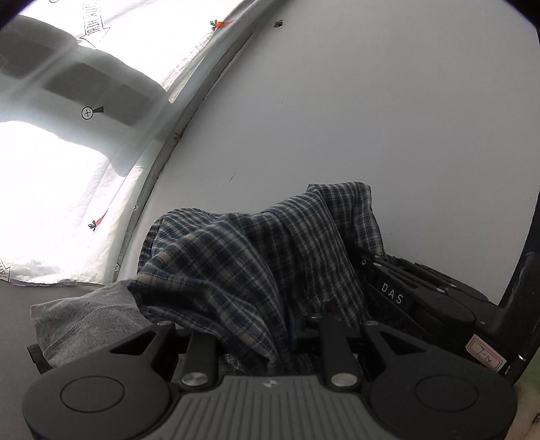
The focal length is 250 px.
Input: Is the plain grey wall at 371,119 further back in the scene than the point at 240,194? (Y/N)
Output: N
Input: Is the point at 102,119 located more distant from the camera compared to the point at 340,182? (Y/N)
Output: Y
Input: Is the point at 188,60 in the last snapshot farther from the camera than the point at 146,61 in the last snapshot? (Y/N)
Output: Y
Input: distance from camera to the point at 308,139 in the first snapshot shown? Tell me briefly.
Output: Estimated at 13.6 inches.
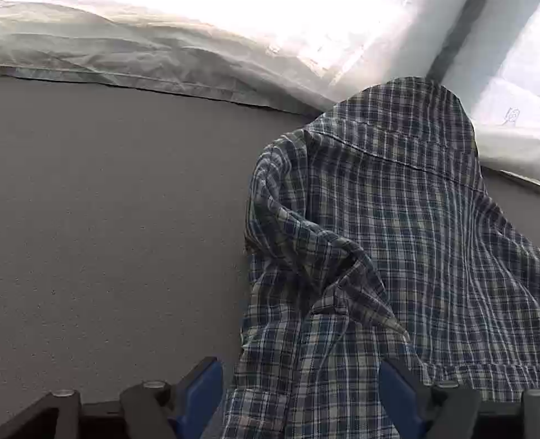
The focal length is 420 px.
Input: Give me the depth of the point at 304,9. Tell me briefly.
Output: It's roughly 12.0 inches from the lens.
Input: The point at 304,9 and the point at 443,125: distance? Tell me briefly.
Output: The distance is about 5.8 inches.
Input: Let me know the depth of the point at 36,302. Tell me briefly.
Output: Its depth is about 8.4 inches.
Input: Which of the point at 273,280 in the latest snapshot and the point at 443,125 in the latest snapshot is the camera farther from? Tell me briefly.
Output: The point at 443,125 in the latest snapshot sits farther back.
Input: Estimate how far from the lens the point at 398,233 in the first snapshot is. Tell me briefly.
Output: The camera is 10.3 inches from the point at 398,233 in the first snapshot.
